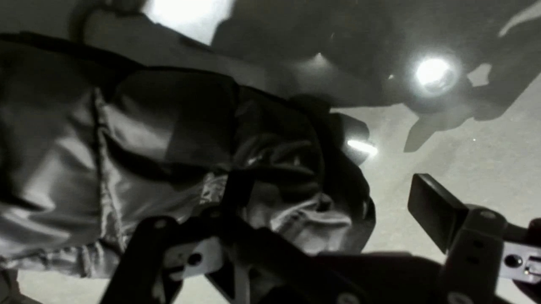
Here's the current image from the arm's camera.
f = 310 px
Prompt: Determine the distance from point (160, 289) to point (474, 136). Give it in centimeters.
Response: 19.4 centimetres

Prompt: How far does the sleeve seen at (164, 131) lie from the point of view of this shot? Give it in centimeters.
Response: 13.8 centimetres

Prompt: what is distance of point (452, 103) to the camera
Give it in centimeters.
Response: 17.2 centimetres

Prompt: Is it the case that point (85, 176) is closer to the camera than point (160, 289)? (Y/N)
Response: N

